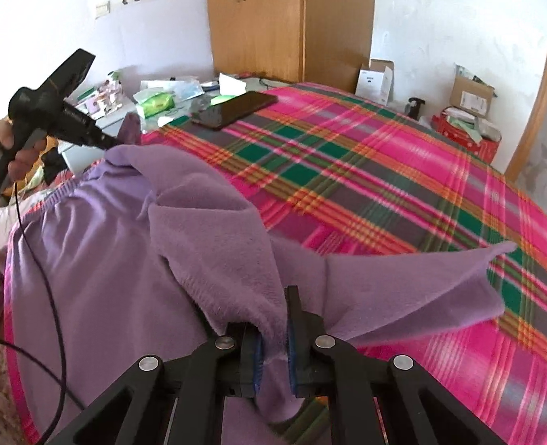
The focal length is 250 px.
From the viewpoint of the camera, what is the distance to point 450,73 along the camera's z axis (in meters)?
0.84

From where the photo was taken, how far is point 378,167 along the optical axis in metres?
0.31

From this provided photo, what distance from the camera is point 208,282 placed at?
107mm

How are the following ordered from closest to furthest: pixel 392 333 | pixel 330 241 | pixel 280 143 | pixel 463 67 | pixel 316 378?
pixel 316 378 < pixel 392 333 < pixel 330 241 < pixel 280 143 < pixel 463 67

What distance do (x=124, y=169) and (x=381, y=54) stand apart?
4.812 ft

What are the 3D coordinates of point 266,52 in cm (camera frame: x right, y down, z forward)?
(-3.7, -83.4, 102.3)

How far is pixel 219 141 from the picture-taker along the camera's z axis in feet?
1.17

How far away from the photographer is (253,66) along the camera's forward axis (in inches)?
45.28

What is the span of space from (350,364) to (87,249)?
0.27m

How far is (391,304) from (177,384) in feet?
0.43

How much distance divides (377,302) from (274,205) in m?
0.15

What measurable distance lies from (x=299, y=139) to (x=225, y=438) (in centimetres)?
35.9

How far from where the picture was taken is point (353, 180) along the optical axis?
0.29m

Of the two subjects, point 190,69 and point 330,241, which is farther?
point 190,69

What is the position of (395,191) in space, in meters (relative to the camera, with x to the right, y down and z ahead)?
(0.148, -0.038, 0.276)

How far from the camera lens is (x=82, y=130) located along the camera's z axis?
0.21 meters

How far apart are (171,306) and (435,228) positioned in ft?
0.89

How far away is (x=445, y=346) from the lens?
0.488 feet

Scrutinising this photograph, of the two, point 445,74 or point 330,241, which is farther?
point 445,74

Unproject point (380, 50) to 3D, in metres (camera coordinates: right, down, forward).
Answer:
(0.609, -0.995, 1.086)

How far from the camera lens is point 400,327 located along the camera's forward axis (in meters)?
0.15

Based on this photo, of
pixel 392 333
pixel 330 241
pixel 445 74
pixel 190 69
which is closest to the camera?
pixel 392 333

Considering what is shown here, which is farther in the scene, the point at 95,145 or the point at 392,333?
the point at 95,145
